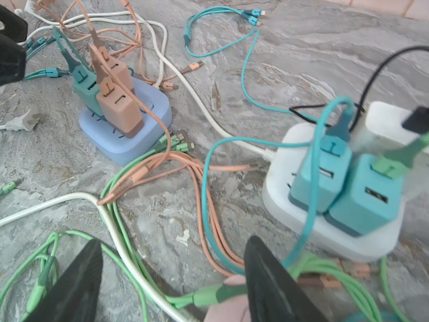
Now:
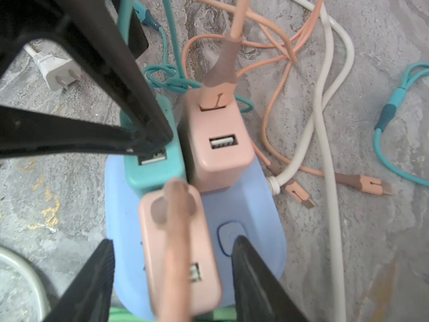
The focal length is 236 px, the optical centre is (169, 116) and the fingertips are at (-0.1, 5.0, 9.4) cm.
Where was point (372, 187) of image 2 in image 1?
[195, 65]
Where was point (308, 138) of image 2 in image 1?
[161, 66]
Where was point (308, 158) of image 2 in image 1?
[167, 73]
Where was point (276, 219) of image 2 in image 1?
[165, 98]
